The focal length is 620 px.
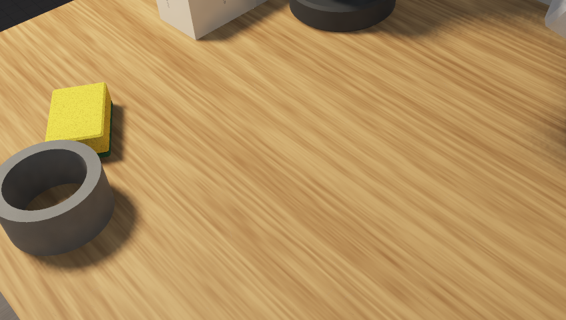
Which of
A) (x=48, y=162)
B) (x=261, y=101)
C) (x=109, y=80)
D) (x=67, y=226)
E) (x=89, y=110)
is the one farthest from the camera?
(x=109, y=80)

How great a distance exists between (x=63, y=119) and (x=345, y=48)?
1.099 ft

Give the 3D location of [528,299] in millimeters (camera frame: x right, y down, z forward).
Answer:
(196, 111, 494)

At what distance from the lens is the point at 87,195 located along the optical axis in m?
0.539

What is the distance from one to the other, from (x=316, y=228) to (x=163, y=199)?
0.151m

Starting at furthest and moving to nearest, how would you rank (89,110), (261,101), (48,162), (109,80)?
(109,80) → (261,101) → (89,110) → (48,162)

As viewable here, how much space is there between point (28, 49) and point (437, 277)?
22.96 inches

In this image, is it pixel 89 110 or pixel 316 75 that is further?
pixel 316 75

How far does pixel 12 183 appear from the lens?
57.4 centimetres

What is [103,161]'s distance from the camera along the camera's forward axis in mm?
638

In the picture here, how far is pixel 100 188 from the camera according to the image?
55.7cm

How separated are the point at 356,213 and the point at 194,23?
0.344 m

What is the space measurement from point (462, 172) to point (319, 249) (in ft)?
0.538

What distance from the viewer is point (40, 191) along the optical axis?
0.610 metres

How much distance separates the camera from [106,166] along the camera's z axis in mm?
633

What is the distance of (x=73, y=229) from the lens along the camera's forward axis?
21.43 inches

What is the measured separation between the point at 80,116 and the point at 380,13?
0.379 m

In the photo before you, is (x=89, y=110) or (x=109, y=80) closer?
(x=89, y=110)

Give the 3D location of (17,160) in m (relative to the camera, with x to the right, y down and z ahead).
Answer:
(-0.247, 0.000, 0.577)

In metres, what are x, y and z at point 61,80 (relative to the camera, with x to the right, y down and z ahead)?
(-0.265, -0.095, 0.742)

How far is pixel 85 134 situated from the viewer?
0.622 meters

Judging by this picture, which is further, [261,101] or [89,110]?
[261,101]

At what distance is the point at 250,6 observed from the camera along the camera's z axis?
0.821 metres
